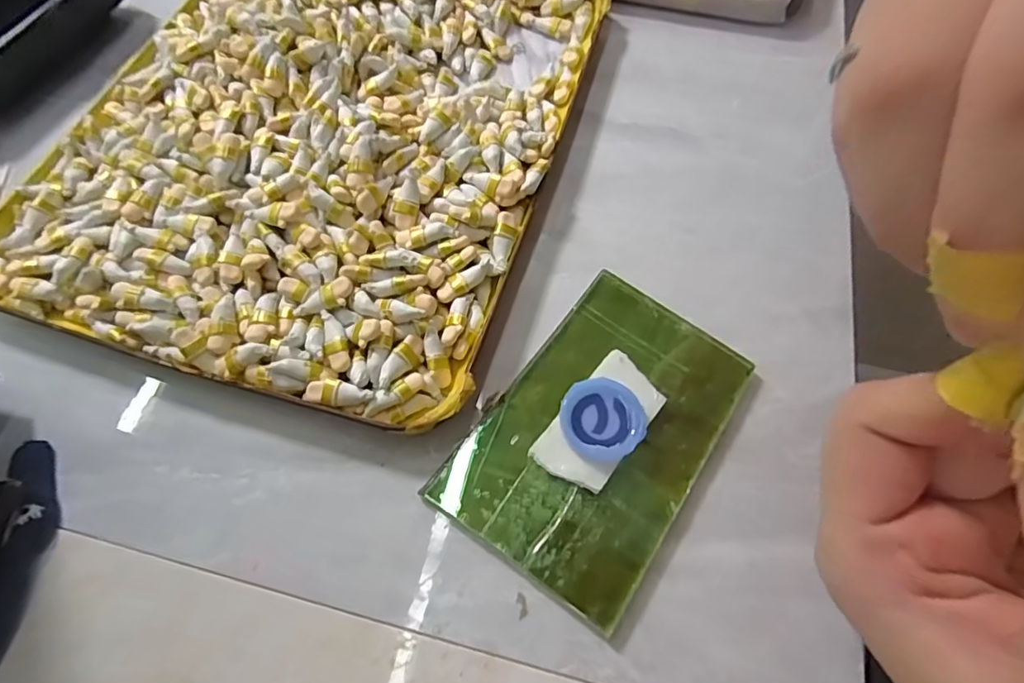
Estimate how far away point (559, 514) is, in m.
0.172
